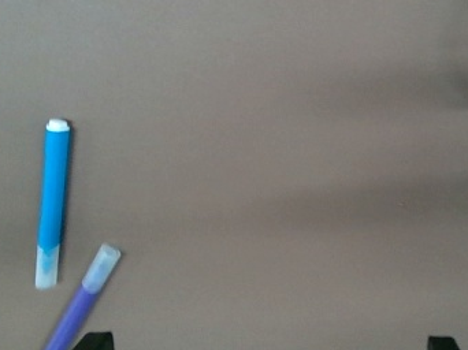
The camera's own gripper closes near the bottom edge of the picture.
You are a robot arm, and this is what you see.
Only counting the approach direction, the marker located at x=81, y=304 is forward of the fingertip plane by 0.24 m.
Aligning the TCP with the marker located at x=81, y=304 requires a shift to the left.
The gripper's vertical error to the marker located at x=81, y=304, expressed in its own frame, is 0.09 m down.
